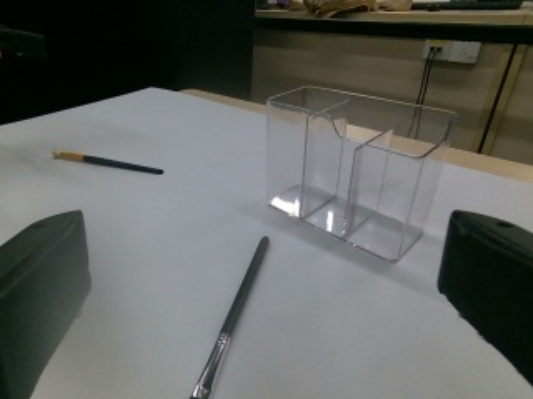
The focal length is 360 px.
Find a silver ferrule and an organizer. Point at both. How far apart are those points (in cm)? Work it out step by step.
Silver ferrule: at (214, 366), depth ≈ 19.5 cm
Organizer: at (358, 145), depth ≈ 24.6 cm
Difference in the image plane ≈ 15.9 cm
Depth difference = 24.6 - 19.5 = 5.1 cm
Distance = √(difference in the image plane² + depth difference²) = √(15.9² + 5.1²) = 16.7 cm
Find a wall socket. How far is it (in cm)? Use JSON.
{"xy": [457, 52], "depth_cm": 124.6}
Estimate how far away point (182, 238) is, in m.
0.301
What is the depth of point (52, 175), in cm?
41.3
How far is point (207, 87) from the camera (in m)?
1.350
